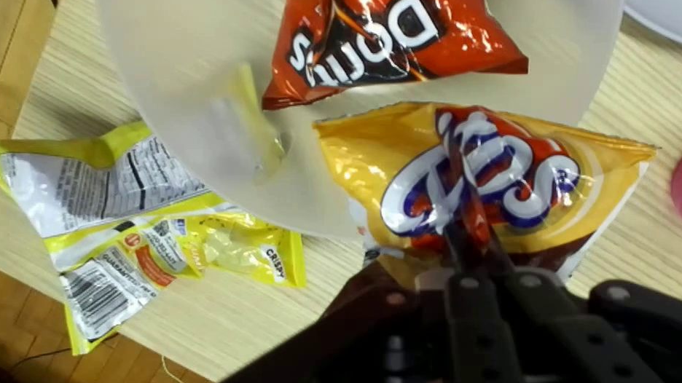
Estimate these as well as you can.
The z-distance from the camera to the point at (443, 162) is 15.5 cm.
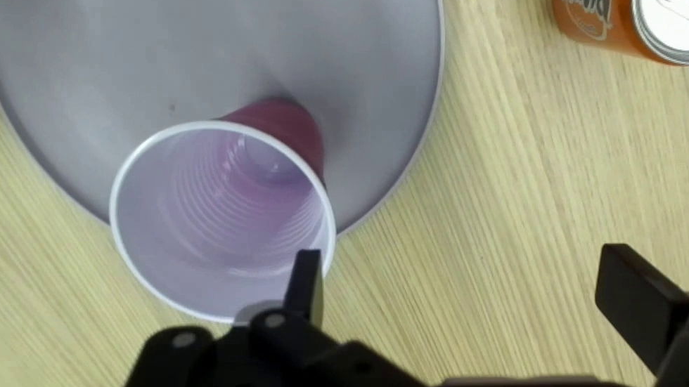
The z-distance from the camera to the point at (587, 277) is 33.5 cm.
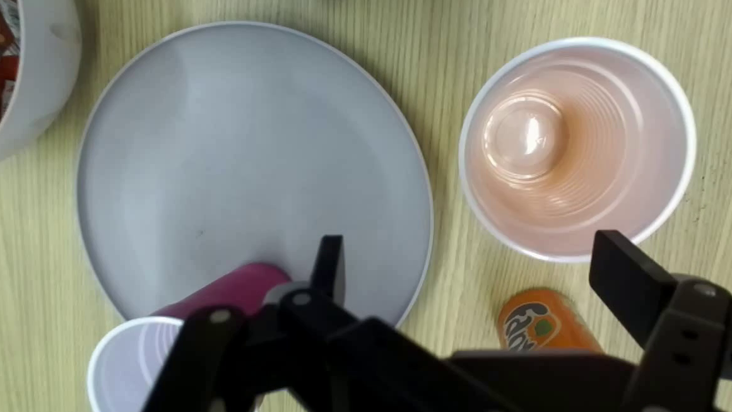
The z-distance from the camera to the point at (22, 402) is 40.9 cm.
